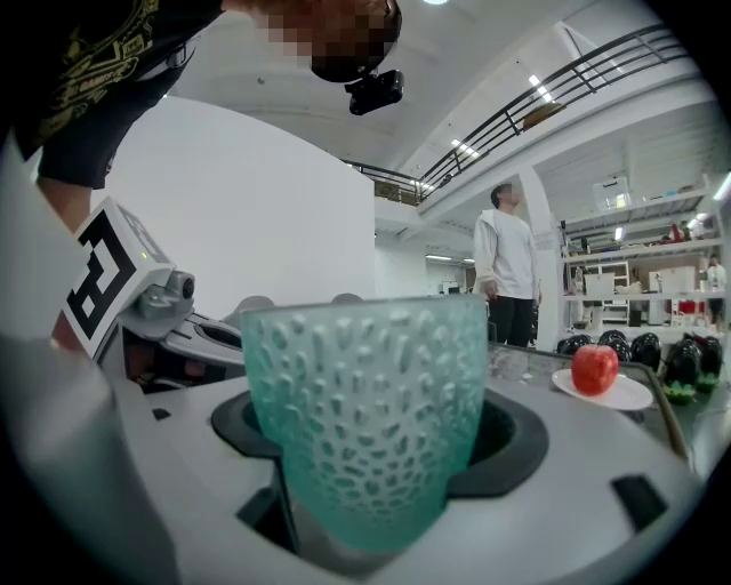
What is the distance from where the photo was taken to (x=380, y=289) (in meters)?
4.755

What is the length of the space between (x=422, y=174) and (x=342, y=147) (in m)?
2.933

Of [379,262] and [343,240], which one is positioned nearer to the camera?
[343,240]

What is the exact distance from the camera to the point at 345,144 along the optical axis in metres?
4.553

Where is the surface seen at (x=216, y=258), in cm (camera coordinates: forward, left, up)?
(97.3, 107.1, 21.4)

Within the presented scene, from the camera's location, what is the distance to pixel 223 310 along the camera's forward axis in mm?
1003

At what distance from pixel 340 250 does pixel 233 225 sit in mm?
889

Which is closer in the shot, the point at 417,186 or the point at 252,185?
the point at 252,185

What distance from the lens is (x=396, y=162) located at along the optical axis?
5.014 m

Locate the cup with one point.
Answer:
(372, 422)

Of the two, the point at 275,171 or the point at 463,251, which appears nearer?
the point at 275,171

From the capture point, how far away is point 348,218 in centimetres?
155.7

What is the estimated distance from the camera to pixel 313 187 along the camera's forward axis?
1.362 metres

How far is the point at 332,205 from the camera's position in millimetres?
1471

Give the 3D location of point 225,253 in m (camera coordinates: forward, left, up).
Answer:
(1.009, 1.020, 0.258)

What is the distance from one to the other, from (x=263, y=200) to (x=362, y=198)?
95.0 centimetres

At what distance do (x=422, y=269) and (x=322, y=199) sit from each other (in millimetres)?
4427

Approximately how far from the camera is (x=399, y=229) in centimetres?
444.7
